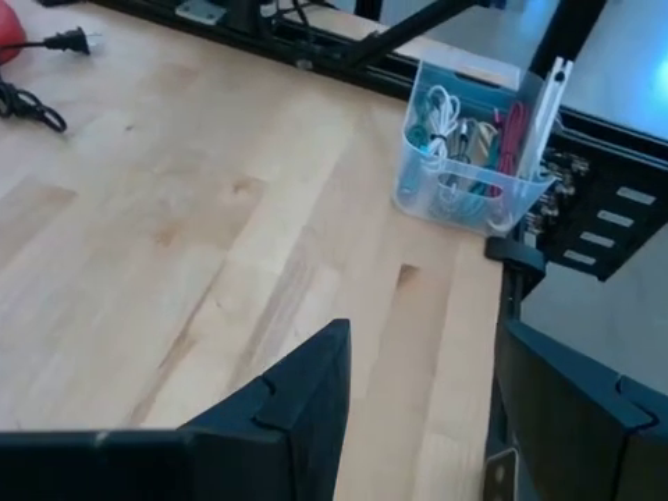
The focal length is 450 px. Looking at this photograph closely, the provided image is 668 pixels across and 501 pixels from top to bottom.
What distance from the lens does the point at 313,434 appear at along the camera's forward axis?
7.2 cm

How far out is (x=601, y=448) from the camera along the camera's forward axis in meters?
0.061

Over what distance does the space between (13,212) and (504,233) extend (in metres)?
0.425

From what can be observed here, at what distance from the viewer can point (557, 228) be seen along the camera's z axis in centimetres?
61.7

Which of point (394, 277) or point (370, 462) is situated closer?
point (370, 462)

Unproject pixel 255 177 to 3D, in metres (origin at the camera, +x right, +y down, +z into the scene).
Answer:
(-0.075, -0.070, 0.446)

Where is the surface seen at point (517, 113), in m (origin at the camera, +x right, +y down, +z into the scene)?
(0.209, -0.157, 0.497)

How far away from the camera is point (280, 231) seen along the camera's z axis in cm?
40.6

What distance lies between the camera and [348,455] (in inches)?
11.57

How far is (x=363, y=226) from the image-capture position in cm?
42.3

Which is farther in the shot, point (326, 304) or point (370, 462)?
point (326, 304)

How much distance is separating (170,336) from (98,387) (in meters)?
0.053

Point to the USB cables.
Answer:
[465,139]

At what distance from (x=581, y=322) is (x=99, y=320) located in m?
1.506

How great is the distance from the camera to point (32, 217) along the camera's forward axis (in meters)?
0.386

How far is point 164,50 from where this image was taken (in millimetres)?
561

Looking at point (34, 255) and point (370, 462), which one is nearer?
point (370, 462)

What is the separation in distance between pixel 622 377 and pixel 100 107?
0.527 m
